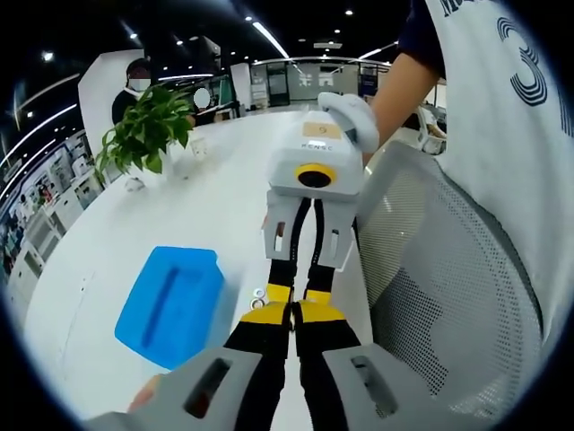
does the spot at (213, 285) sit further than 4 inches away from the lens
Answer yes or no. yes
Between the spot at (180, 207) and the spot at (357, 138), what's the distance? 17.5 inches
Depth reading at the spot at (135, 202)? 19.1 inches
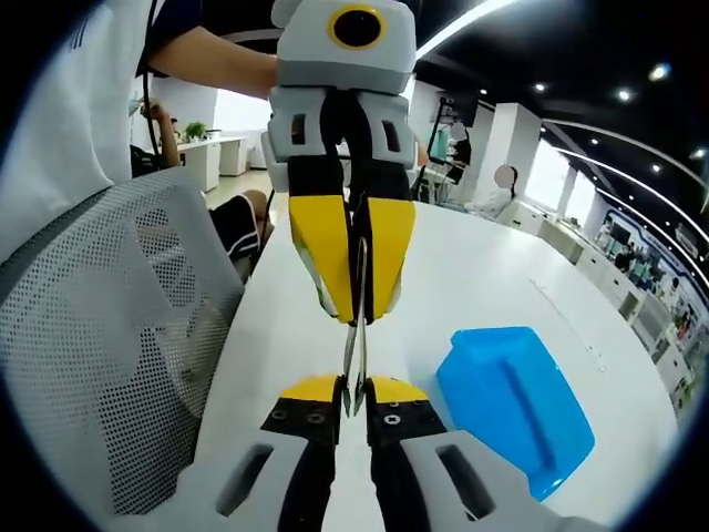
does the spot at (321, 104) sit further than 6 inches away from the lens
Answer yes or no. no
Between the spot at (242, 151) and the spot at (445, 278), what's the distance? 166.0 inches
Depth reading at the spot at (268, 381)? 6.5 inches
